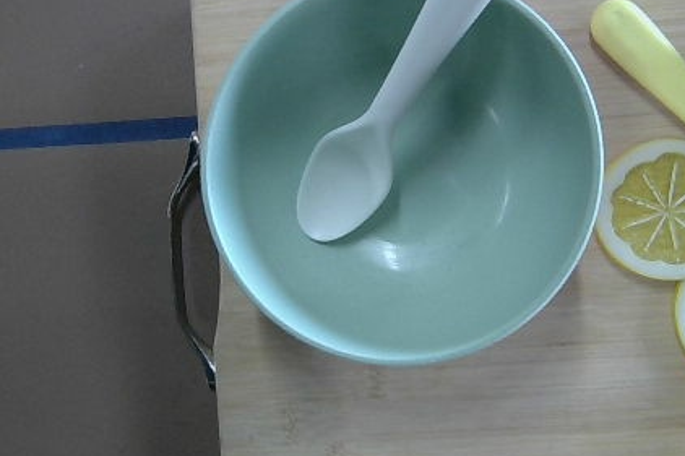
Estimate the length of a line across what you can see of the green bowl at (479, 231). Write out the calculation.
True size ~ 13.6 cm
Edges: (215, 102), (590, 233)
Apparent size = sqrt((590 - 215)**2 + (233 - 102)**2) = 397 px
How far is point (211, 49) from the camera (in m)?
0.336
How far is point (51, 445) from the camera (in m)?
0.362
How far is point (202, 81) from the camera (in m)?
0.337
